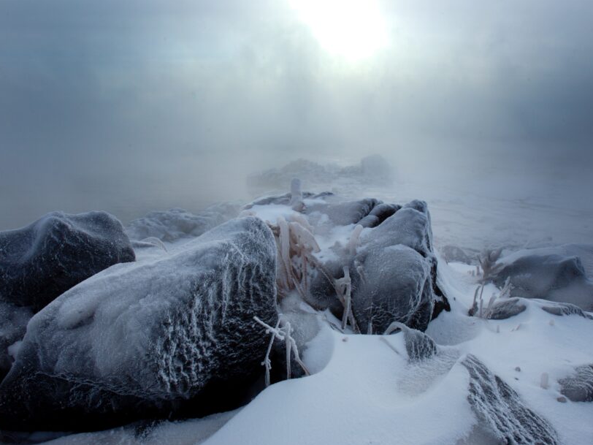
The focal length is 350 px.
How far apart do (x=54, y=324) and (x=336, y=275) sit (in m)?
1.41

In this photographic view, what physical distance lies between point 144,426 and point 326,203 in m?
2.27

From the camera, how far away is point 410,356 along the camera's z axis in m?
1.42

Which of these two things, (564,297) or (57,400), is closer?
(57,400)

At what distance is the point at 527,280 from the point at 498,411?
2752 mm

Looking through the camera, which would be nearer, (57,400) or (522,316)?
(57,400)

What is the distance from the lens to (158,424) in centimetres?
125

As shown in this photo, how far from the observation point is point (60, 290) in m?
1.78

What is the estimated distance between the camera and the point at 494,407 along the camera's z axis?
103 centimetres

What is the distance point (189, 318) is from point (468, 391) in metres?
0.95

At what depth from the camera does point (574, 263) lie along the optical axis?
10.2ft

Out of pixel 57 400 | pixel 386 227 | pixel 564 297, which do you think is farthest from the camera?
pixel 564 297

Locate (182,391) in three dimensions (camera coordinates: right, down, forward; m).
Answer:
(-0.39, 0.58, 1.24)

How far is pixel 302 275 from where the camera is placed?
208 cm

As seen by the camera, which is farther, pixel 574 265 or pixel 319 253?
pixel 574 265

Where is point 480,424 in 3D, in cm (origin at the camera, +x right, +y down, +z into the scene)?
(53, 58, 96)

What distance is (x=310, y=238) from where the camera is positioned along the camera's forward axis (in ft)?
7.18

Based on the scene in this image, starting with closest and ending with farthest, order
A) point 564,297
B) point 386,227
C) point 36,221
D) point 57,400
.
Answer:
point 57,400
point 36,221
point 386,227
point 564,297

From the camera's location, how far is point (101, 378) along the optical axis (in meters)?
1.19

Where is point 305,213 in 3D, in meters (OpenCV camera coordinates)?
(0.09, -0.08, 3.15)

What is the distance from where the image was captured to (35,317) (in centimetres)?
130

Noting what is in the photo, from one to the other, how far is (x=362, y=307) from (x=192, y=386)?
1026 millimetres

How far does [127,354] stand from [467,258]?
18.2 feet
